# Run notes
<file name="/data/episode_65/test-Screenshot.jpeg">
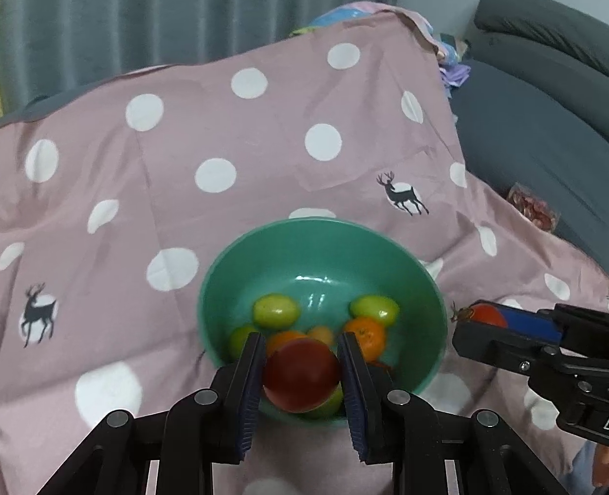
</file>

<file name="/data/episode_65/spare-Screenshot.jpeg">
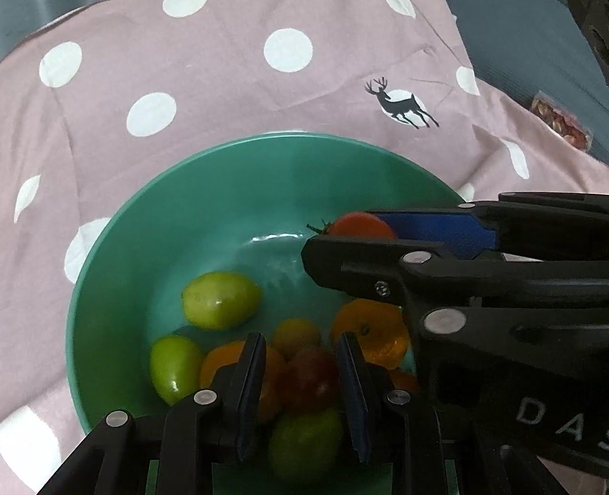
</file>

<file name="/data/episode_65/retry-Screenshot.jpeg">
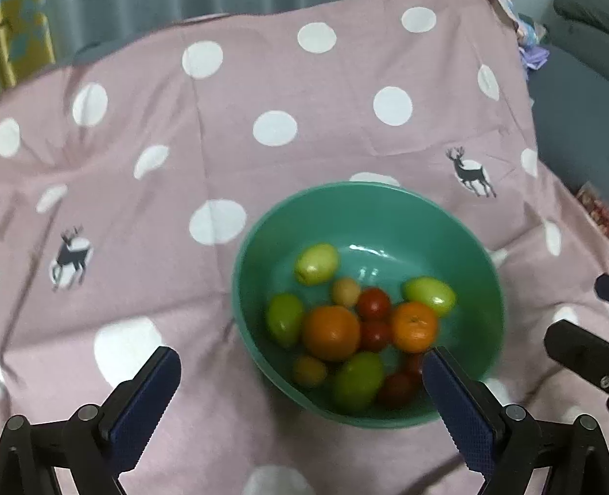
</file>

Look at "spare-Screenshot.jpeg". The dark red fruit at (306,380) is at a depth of 0.123 m.
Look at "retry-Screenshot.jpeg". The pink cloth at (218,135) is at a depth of 0.429 m.
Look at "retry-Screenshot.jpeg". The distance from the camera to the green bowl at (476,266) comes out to 0.229 m.
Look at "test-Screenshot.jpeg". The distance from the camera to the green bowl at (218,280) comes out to 0.254 m.
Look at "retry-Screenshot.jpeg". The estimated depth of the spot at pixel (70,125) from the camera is 0.356 m.
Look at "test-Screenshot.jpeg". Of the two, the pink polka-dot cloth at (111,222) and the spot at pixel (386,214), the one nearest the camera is the pink polka-dot cloth at (111,222).
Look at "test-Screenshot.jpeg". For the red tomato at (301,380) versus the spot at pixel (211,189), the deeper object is the spot at pixel (211,189).
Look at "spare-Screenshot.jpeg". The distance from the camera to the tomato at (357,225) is 0.109 m.
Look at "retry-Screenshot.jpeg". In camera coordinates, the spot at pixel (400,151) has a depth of 0.450 m.
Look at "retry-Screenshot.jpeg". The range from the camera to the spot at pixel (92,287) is 0.266 m.
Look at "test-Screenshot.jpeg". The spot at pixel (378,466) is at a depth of 0.193 m.
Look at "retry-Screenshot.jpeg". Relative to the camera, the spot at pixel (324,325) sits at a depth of 0.216 m.
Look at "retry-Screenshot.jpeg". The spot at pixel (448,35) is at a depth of 0.390 m.
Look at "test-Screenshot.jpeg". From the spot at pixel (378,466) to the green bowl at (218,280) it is 0.212 m.
